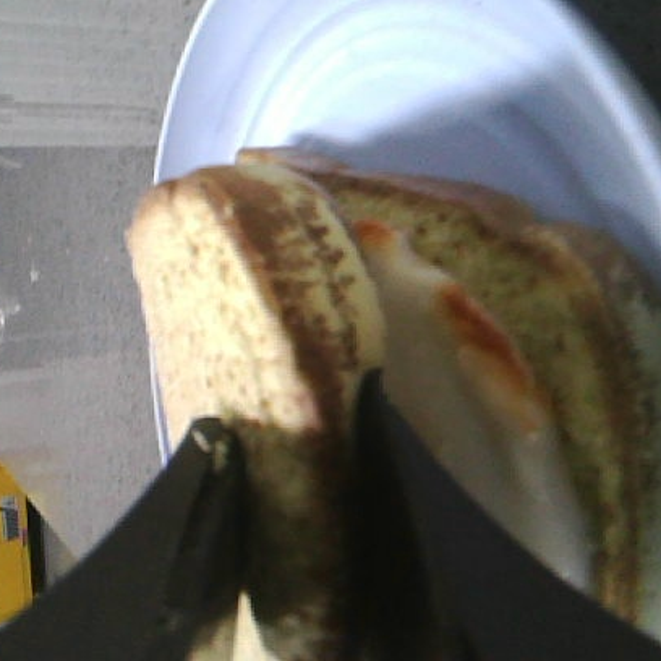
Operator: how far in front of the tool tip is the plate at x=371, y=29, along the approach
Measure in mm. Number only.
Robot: 97
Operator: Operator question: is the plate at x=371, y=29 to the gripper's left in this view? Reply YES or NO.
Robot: NO.
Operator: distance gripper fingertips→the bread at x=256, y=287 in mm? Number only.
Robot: 33
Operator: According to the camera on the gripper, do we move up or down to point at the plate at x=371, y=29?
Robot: up
